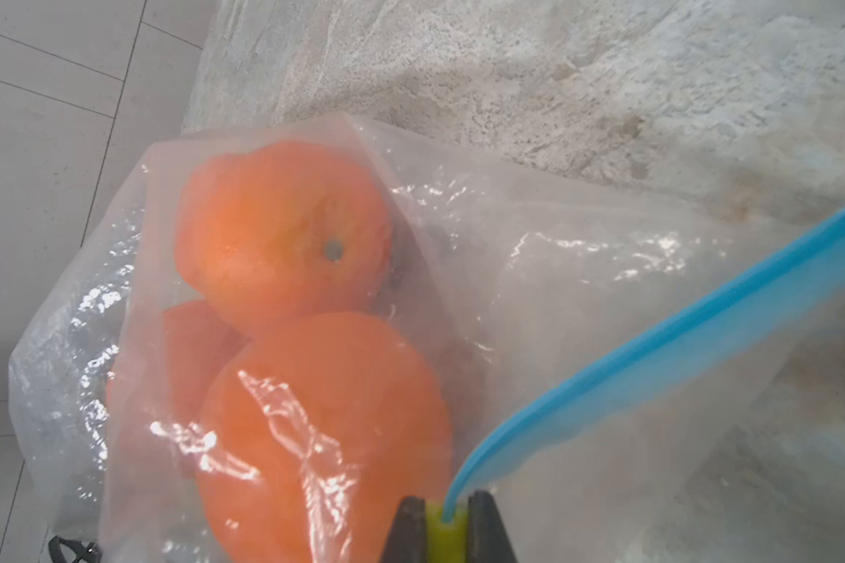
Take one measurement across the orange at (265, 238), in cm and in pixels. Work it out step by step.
Physical span ≈ 7.6 cm
Edge pixels: (175, 260), (388, 209)
Span in pixels = √((388 - 175)² + (260 - 209)²) = 219 px
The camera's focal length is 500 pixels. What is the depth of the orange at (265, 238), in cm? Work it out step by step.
Depth = focal length × physical span / span in pixels = 500 × 7.6 / 219 = 17.4 cm
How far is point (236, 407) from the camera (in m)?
0.131
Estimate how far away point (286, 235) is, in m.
0.163
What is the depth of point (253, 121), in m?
0.378
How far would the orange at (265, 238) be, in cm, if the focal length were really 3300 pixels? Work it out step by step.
Depth = focal length × physical span / span in pixels = 3300 × 7.6 / 219 = 114.5 cm
